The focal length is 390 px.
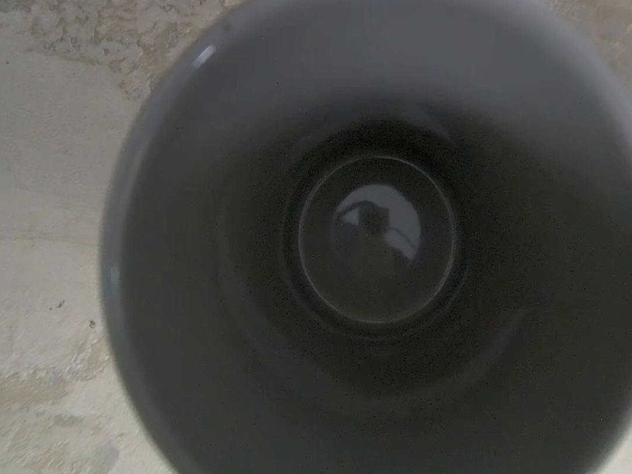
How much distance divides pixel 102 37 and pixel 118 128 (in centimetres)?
4.1

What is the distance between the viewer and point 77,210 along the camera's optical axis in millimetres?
196

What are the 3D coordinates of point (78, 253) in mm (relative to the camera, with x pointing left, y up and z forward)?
(101, -7, 194)

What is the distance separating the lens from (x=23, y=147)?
203mm

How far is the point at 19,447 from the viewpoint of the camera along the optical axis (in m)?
0.193

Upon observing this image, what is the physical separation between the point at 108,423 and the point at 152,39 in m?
0.160

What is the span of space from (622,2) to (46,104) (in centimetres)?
26.7

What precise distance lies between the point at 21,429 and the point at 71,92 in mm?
139

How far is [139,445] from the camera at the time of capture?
183 mm

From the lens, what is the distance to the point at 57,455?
0.621 feet

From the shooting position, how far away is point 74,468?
0.615ft

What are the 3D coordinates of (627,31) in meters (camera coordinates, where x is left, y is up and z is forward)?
(-0.142, 0.088, 0.157)

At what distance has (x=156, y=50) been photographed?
0.640 feet

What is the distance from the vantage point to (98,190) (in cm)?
19.5

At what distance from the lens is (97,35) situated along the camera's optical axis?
0.201 metres

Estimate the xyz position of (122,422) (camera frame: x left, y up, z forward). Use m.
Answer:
(0.080, -0.074, 0.185)
